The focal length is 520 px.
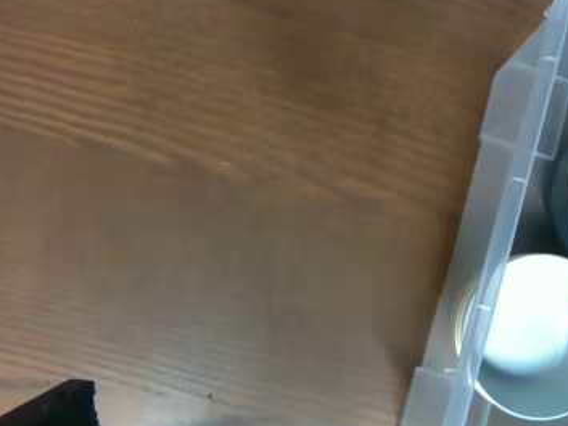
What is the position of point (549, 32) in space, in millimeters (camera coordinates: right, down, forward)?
(168, -114, 316)

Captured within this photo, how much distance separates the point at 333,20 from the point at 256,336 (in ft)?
0.903

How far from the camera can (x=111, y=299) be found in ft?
1.376

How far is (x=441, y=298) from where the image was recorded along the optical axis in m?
0.438

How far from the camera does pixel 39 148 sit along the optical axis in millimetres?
423

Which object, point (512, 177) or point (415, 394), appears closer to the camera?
point (512, 177)

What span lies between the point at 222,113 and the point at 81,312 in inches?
7.55

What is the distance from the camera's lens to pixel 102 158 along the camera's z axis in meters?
0.427

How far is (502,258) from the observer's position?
303mm

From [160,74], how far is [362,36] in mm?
174

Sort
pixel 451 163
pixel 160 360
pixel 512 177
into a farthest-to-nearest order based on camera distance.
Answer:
pixel 451 163
pixel 160 360
pixel 512 177

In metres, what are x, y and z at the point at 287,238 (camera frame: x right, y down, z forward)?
(0.004, 0.021, 0.433)

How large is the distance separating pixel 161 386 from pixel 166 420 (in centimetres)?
2.7

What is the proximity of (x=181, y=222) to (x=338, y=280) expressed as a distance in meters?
0.136

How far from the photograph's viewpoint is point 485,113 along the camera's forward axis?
1.487ft

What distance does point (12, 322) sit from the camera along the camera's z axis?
1.355 ft

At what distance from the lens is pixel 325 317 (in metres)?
0.431

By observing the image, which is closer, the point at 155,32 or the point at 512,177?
the point at 512,177

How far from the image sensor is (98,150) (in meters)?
0.427

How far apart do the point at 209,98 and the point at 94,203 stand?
4.86 inches

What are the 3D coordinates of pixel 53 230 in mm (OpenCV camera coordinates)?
(-176, 14, 420)

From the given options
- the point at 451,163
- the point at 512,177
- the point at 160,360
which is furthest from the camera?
the point at 451,163
